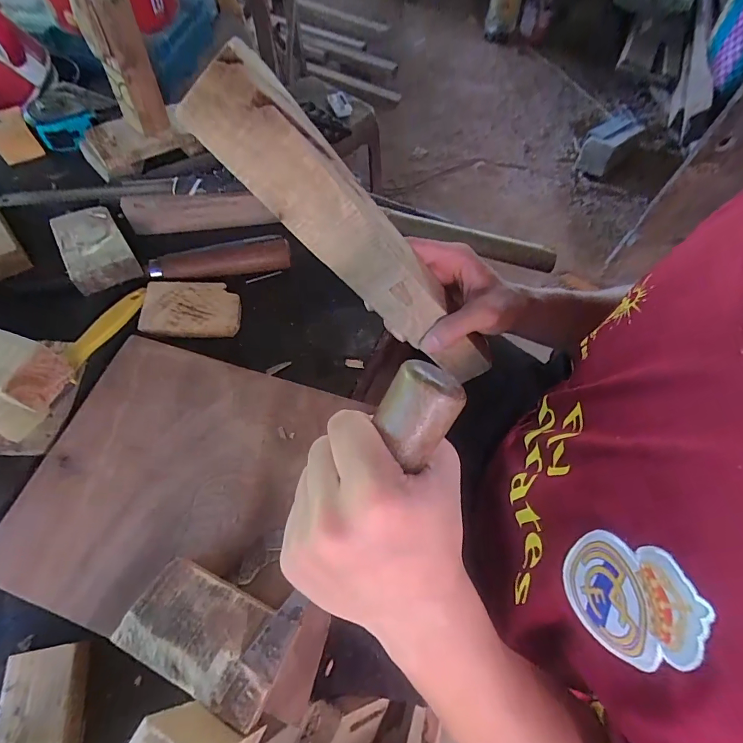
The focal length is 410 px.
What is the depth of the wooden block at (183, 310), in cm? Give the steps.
Opposite edges: (140, 309), (241, 311)
Physical size ~ 10.3 cm
Size in the image = sqrt((241 - 140)**2 + (311 - 309)**2) = 101 px
Depth = focal length * physical size / size in the image = 410 * 10.3 / 101 = 41.8 cm
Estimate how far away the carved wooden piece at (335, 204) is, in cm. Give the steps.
Opposite edges: (199, 75), (489, 368)
Physical size ~ 30.4 cm
Size in the image = sqrt((489 - 199)**2 + (368 - 75)**2) = 412 px
Depth = focal length * physical size / size in the image = 410 * 30.4 / 412 = 30.3 cm
